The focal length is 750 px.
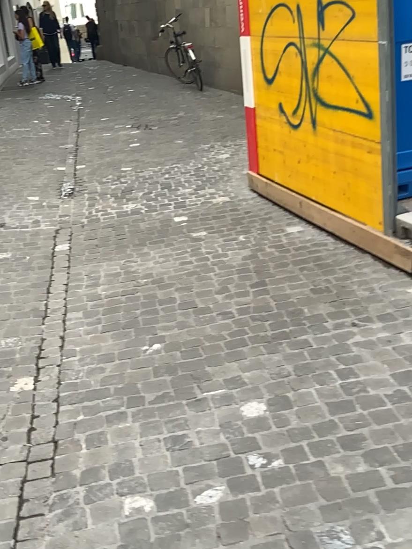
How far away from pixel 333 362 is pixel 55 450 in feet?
3.82

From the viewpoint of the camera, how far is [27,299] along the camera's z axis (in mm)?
4092

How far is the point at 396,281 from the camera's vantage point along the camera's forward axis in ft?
12.5

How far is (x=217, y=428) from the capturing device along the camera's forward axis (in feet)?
8.93

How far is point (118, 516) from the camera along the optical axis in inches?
90.9

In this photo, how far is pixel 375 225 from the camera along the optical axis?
413 cm

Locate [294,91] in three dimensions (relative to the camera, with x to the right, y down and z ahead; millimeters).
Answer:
(567, -1169, 4795)

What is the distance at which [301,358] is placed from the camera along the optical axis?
314cm

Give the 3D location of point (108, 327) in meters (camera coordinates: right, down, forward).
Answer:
(-0.48, 0.26, 3.66)

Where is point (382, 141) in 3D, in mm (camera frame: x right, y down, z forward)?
(925, -700, 3924)

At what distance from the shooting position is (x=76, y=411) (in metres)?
2.94

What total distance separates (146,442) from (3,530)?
60 cm

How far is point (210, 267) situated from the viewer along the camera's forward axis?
4298mm

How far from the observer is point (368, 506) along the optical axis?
2.21 metres
